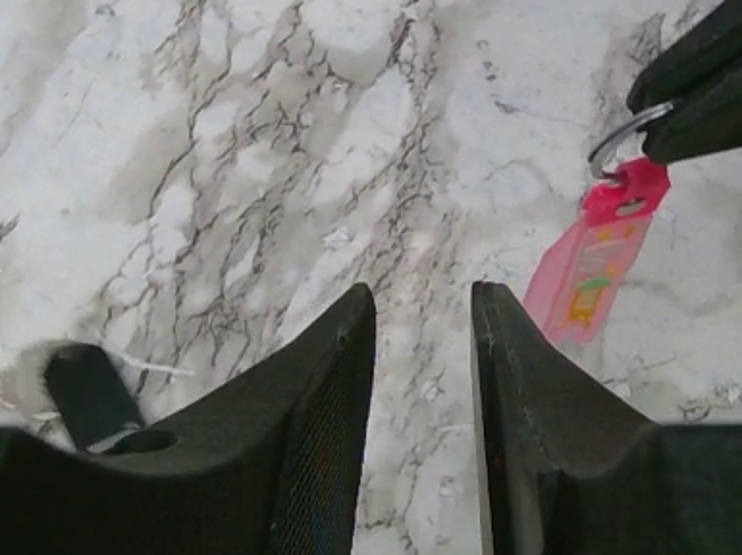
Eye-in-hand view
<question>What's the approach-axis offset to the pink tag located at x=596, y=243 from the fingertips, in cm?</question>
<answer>In the gripper's forward direction, the gap from the tips to the pink tag located at x=596, y=243 measures 2.6 cm.</answer>
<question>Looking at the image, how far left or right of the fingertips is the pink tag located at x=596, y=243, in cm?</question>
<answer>Measured sideways from the fingers, the position of the pink tag located at x=596, y=243 is 4.0 cm right.</answer>
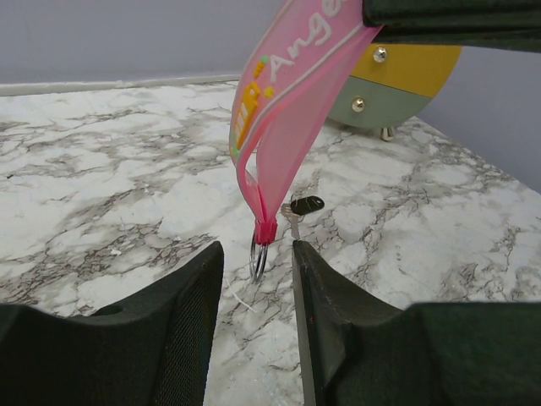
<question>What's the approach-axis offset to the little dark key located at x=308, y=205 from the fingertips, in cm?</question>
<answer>In the gripper's forward direction, the gap from the tips to the little dark key located at x=308, y=205 measures 17.4 cm.</answer>
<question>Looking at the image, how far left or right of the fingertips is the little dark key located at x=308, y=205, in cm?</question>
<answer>Measured sideways from the fingers, the position of the little dark key located at x=308, y=205 is 5.1 cm right.</answer>
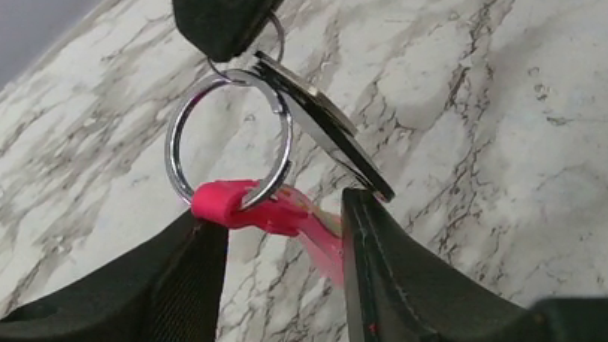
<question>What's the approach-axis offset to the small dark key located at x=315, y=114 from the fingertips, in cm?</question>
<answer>In the gripper's forward direction, the gap from the tips to the small dark key located at x=315, y=114 measures 0.5 cm.</answer>
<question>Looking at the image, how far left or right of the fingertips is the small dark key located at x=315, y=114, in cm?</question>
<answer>Measured sideways from the fingers, the position of the small dark key located at x=315, y=114 is 0.8 cm right.</answer>
